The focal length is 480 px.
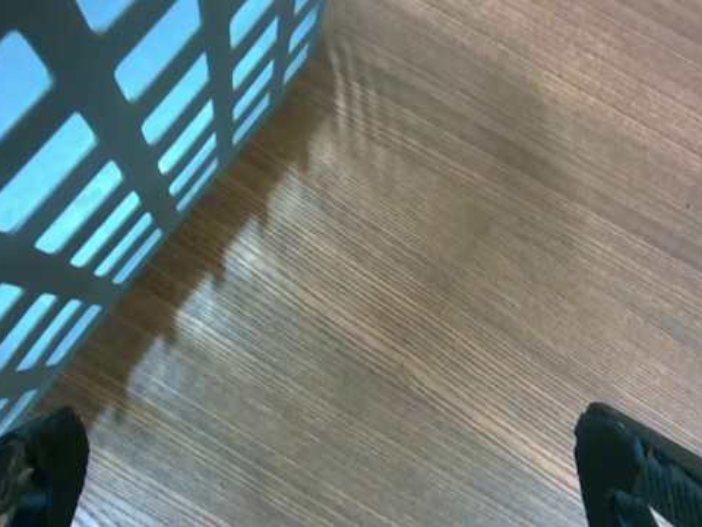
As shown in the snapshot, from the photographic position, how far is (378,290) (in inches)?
9.41

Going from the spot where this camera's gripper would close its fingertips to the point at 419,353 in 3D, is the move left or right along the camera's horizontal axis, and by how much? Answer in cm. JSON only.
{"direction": "right", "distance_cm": 3.7}

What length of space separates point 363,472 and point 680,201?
0.23 m

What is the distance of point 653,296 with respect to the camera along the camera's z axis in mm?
258

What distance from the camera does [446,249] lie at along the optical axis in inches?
9.80

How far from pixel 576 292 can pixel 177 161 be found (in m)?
0.21

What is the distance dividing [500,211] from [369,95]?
0.315ft

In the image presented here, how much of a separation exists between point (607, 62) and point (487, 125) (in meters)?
0.09

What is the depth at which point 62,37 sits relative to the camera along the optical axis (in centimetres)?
7.4

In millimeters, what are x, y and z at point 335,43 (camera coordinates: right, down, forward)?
(-9, -125, 270)

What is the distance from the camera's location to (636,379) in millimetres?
245

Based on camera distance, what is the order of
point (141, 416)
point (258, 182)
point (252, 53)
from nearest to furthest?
point (252, 53) < point (141, 416) < point (258, 182)

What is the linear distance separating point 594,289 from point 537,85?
12.2 centimetres

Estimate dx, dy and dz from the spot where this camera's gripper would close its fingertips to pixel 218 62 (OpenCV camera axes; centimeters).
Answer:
(-3.4, -9.2, 3.9)

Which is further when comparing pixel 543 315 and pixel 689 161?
pixel 689 161

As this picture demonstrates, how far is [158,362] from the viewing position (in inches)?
8.57

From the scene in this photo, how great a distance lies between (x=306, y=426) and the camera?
0.22 metres

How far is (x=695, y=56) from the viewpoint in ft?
0.98

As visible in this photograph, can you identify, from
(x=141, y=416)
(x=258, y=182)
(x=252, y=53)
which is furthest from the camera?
(x=258, y=182)

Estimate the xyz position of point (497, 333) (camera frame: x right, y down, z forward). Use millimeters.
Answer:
(74, 35, 242)

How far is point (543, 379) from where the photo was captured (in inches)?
9.41

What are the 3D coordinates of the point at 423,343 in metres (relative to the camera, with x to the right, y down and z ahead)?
(0.035, 0.039, 0.236)

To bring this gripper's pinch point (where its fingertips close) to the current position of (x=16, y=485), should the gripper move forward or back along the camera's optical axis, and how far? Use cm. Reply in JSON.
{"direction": "back", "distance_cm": 2.3}

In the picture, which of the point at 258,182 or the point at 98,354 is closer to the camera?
the point at 98,354

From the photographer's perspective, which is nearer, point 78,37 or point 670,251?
point 78,37

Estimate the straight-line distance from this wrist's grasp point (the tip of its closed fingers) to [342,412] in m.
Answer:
0.13

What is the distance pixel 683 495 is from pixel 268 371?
17.9 centimetres
